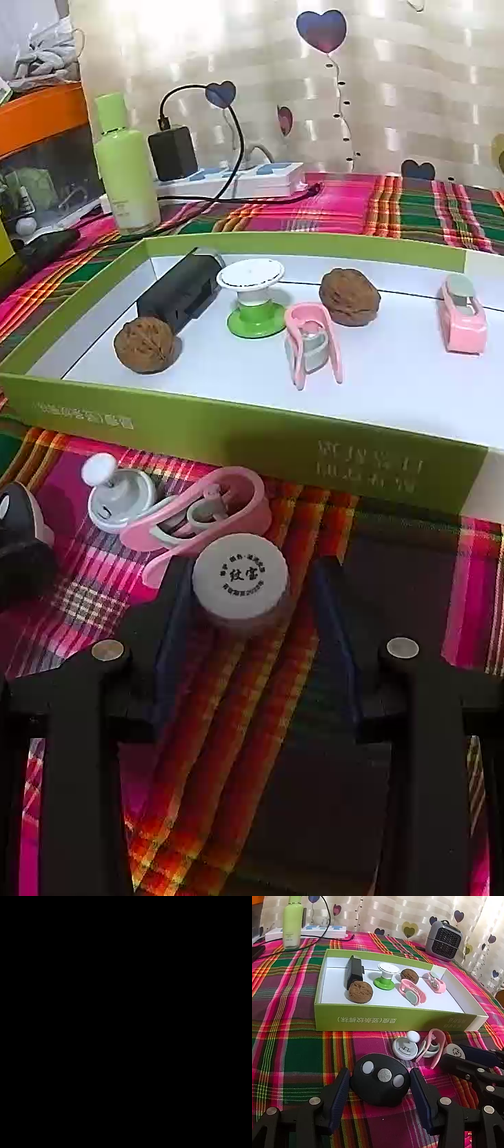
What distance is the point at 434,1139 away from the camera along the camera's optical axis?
9.5 cm

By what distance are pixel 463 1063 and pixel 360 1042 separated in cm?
10.4

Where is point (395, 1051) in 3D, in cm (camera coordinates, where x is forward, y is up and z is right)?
(14.1, -2.8, 1.7)

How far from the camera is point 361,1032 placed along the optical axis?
0.159 meters

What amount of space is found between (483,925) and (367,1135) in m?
0.890

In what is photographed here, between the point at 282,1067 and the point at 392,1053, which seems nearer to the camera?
the point at 282,1067

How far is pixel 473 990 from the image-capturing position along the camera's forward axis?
357 mm

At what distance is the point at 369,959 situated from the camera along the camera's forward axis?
0.810 ft

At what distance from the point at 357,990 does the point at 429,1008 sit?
11.6 cm

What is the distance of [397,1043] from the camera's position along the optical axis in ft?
0.482

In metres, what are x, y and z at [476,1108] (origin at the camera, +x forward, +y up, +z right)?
(0.120, -0.092, 0.108)

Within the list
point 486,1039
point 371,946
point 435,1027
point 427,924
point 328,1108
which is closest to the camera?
point 328,1108

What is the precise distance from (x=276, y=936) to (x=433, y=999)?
0.454 meters

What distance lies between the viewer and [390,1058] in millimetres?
118

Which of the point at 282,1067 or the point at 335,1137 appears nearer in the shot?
the point at 335,1137

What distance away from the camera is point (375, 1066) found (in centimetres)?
11.2

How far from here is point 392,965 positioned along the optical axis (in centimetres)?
22.5

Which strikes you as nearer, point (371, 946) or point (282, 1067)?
point (282, 1067)

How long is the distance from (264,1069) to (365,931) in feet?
1.856

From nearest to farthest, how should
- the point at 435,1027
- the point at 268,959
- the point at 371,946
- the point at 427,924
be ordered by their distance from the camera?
1. the point at 435,1027
2. the point at 268,959
3. the point at 371,946
4. the point at 427,924

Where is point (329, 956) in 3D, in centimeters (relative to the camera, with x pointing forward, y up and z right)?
(22.7, 11.0, -7.9)

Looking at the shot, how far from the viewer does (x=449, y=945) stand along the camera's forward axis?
1.404 ft

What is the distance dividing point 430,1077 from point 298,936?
1.245ft
